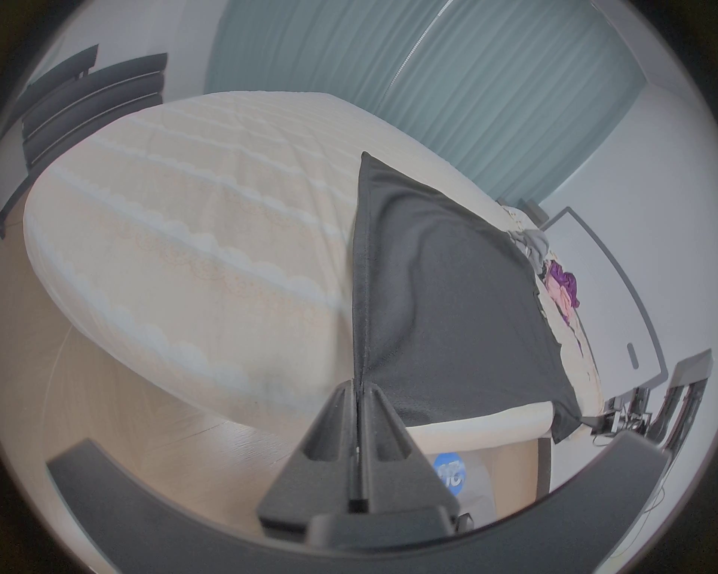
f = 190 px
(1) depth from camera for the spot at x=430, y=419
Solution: About 132mm.
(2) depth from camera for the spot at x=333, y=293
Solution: About 155mm.
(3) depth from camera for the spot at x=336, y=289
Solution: About 158mm.
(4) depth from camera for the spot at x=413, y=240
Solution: About 236mm.
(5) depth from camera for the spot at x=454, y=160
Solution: About 1328mm.
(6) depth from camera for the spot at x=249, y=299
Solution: About 121mm.
